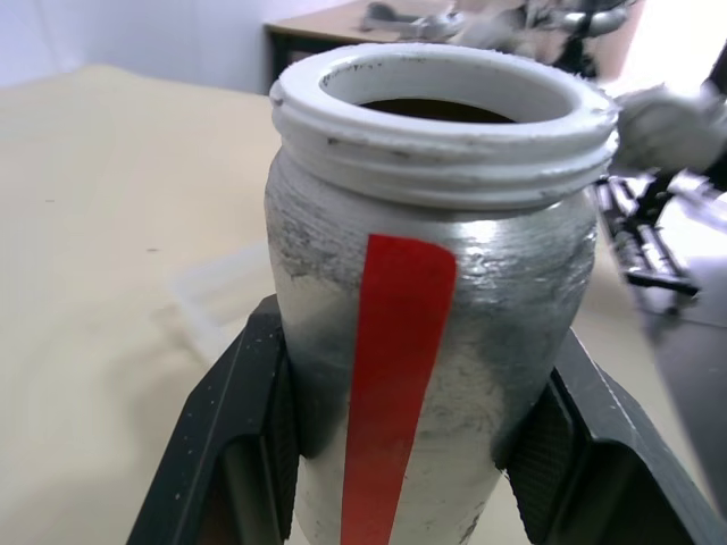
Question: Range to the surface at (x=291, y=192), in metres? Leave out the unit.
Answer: 0.058

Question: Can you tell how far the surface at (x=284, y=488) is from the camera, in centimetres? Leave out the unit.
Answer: 6.7

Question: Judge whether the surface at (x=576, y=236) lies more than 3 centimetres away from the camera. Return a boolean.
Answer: True

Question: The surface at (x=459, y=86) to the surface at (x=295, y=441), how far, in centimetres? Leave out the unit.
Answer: 6.2

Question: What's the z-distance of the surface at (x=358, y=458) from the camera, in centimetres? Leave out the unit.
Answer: 6.7

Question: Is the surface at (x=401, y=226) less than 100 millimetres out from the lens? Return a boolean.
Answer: True

